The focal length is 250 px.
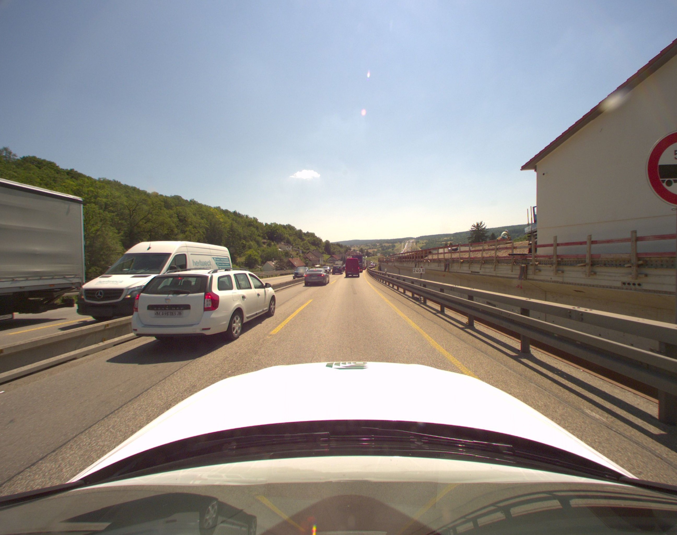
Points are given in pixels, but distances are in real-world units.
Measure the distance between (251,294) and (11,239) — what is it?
656cm

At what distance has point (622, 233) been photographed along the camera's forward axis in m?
9.35

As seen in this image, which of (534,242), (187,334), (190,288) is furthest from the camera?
(534,242)

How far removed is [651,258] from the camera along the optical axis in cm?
803

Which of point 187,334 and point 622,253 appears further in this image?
point 622,253

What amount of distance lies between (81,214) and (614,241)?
60.0ft

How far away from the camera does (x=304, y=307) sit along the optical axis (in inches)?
384

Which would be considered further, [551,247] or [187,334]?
[551,247]

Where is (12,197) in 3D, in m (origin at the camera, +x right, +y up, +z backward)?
(-8.70, 1.77, -6.66)

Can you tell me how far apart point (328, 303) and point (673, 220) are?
38.0ft

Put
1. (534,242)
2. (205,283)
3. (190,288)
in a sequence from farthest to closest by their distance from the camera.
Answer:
1. (534,242)
2. (205,283)
3. (190,288)

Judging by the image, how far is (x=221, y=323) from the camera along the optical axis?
4.94m

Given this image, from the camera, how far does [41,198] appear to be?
7.31 metres

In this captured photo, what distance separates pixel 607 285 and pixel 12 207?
61.7 feet

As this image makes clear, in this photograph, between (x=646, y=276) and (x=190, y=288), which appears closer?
(x=190, y=288)

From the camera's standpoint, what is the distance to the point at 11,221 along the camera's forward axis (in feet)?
21.9

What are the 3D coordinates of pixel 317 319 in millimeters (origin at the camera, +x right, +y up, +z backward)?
(-745, -1546, -7475)

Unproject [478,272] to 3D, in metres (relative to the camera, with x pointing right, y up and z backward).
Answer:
(9.76, -0.44, -18.26)

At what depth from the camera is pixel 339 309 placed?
9081 mm

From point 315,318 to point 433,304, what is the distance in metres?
5.59

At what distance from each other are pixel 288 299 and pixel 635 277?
12.9 meters

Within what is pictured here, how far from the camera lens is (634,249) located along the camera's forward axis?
835 cm

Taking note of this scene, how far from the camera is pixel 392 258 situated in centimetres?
5509
